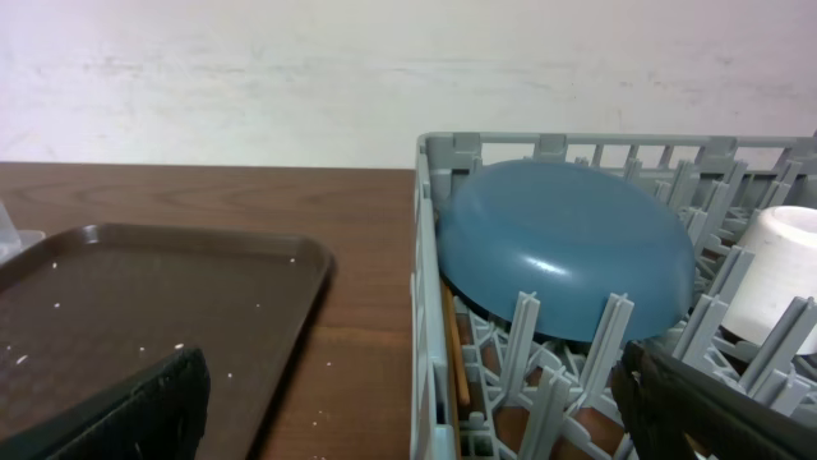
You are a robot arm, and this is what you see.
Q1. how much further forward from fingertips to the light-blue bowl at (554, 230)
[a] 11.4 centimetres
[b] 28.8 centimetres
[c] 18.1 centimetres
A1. c

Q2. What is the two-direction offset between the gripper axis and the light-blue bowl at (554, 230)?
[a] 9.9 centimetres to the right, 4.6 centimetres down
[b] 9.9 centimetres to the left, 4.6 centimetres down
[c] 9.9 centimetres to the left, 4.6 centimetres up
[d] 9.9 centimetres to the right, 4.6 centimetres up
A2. a

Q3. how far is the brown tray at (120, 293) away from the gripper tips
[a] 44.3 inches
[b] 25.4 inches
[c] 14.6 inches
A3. c

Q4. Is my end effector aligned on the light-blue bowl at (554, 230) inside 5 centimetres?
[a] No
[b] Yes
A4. a

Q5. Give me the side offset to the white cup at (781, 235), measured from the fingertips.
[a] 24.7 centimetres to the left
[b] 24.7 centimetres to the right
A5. b

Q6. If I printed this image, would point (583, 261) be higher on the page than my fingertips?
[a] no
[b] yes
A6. b

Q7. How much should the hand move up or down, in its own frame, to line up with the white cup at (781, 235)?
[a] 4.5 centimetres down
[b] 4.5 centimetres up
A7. a

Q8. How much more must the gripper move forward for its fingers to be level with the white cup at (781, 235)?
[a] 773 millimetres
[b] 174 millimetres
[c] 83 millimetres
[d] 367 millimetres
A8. b

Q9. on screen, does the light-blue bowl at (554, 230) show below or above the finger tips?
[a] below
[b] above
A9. b

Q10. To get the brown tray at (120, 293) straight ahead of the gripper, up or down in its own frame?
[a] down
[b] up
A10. a

